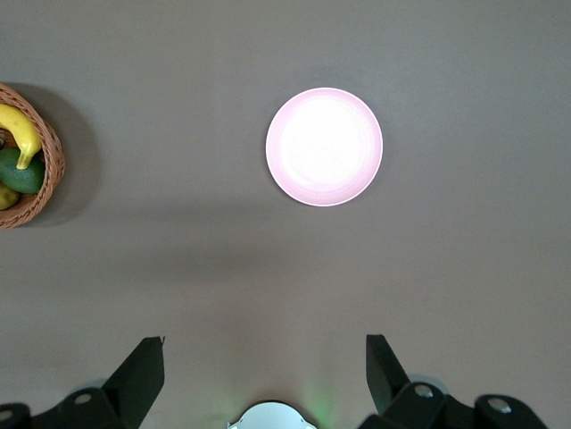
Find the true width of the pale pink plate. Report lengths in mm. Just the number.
199
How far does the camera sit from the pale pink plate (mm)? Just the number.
599
